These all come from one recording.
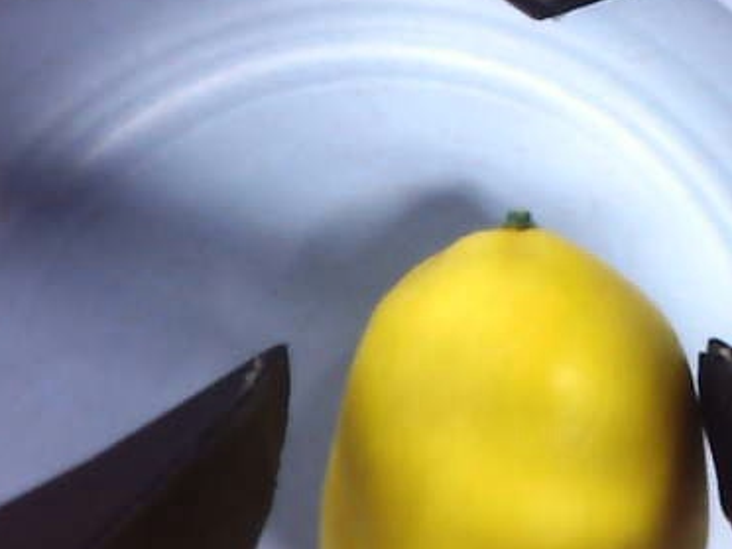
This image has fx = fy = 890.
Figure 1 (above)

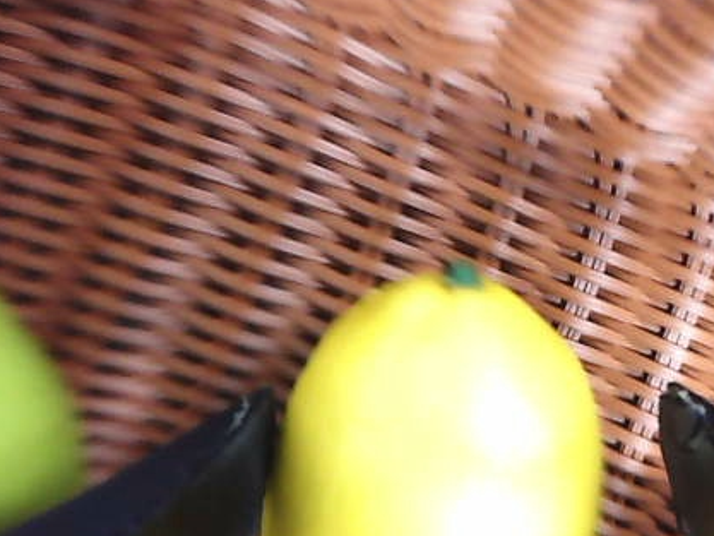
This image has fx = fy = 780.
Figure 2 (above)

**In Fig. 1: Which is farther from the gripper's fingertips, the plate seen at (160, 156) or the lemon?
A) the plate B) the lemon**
A

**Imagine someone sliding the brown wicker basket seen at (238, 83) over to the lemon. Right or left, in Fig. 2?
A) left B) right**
B

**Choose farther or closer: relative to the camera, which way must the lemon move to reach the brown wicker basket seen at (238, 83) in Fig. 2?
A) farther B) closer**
A

